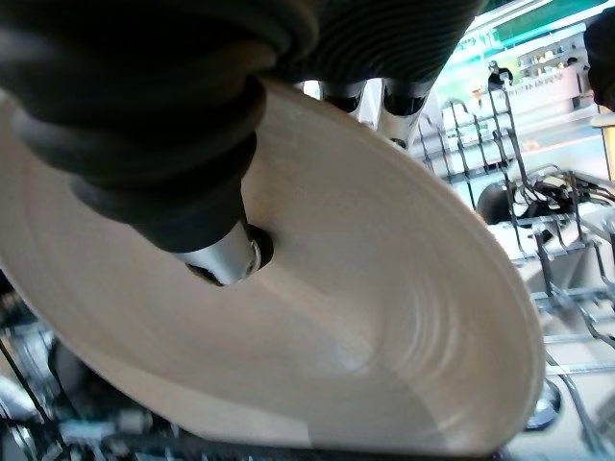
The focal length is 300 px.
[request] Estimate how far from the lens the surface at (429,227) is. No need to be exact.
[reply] 10 centimetres
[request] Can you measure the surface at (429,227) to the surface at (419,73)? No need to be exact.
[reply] 5 centimetres
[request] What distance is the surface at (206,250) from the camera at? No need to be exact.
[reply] 8 centimetres
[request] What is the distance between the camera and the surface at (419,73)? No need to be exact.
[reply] 10 centimetres
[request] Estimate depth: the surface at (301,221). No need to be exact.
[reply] 12 centimetres
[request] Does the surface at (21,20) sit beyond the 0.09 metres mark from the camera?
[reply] no
